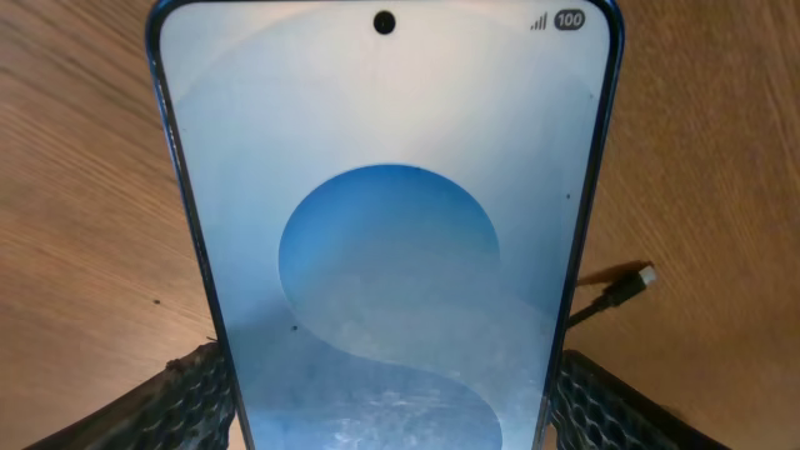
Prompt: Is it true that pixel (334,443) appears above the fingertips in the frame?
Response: no

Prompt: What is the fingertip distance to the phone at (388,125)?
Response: 0.057 m

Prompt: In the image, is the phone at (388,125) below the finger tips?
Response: no

